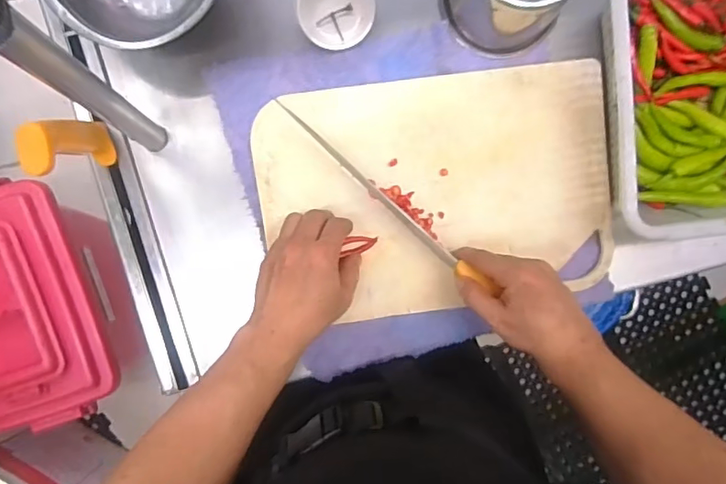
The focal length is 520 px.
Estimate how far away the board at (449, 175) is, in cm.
52.9
